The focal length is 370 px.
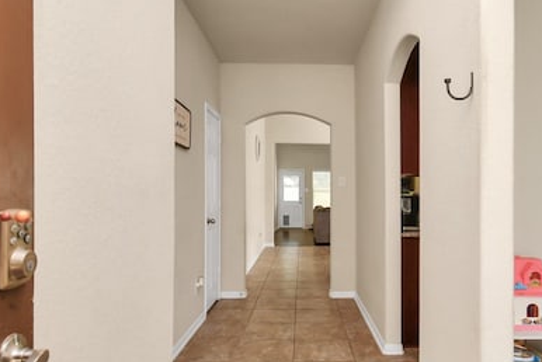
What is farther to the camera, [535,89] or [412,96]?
[412,96]

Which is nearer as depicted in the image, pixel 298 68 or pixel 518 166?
pixel 518 166

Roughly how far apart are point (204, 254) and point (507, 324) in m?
2.84

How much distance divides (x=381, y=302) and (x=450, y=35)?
208 cm

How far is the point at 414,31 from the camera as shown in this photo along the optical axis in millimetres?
2114

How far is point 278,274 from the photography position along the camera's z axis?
223 inches

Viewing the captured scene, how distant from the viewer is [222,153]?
4449 mm

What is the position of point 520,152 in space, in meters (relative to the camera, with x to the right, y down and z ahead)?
(1.33, -0.15, 1.88)

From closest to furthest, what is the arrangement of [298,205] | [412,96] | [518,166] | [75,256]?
[75,256] → [518,166] → [412,96] → [298,205]

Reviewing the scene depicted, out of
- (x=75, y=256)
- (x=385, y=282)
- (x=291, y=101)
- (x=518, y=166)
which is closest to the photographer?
(x=75, y=256)

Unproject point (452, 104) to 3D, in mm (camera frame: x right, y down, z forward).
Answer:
(800, -332, 1573)

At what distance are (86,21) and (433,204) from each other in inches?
63.4

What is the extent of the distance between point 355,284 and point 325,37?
8.94 feet

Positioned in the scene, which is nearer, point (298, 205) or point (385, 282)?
point (385, 282)

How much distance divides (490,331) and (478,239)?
0.34 meters

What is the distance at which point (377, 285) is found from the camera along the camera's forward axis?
10.1 feet

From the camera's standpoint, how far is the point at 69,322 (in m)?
1.09

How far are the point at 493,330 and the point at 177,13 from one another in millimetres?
2925

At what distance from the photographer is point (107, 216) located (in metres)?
1.30

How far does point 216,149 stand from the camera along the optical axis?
4.30 meters

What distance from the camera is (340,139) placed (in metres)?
4.37

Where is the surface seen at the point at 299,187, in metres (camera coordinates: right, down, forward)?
(0.98, 0.22, 11.80)

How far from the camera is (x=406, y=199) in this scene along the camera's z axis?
10.2 ft
